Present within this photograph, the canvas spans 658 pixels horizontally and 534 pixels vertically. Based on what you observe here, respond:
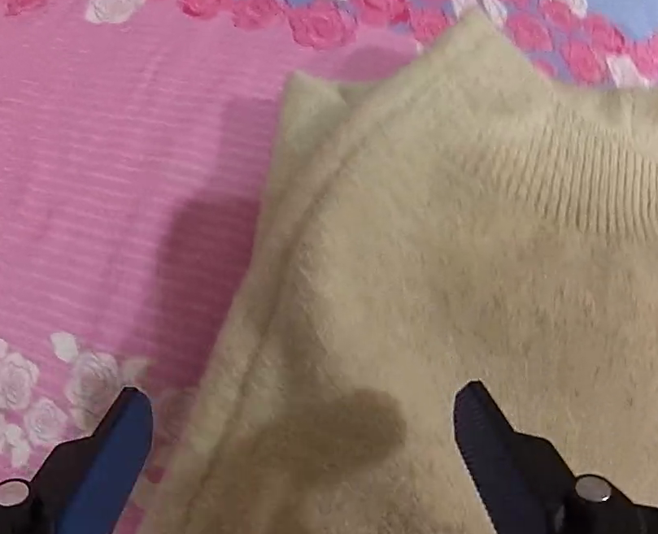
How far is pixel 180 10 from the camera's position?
23.3 centimetres

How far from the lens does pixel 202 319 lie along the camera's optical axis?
18.7 cm

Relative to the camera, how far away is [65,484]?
71 mm

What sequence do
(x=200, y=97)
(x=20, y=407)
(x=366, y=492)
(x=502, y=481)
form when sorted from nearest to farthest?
(x=502, y=481), (x=366, y=492), (x=20, y=407), (x=200, y=97)

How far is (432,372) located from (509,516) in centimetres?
7.6

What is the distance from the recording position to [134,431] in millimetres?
98

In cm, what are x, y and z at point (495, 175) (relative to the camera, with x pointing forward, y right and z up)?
(18.2, 6.5, 3.5)

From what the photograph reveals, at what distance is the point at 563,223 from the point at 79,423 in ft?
0.680

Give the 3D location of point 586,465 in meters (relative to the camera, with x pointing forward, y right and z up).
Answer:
(0.159, 0.098, -0.075)

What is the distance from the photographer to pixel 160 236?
0.644 ft

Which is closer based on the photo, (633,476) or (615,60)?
(633,476)

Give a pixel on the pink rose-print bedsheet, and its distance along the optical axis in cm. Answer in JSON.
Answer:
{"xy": [19, 184], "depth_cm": 19.8}

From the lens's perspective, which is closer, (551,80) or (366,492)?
(366,492)

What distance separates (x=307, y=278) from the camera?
15.8 cm

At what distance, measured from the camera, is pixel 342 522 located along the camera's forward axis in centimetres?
13.7

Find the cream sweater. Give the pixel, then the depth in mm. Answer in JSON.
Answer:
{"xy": [588, 297], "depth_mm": 174}

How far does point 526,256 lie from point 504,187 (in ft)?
0.092

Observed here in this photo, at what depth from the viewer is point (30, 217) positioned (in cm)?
19.4

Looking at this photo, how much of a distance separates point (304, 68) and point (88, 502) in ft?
0.682
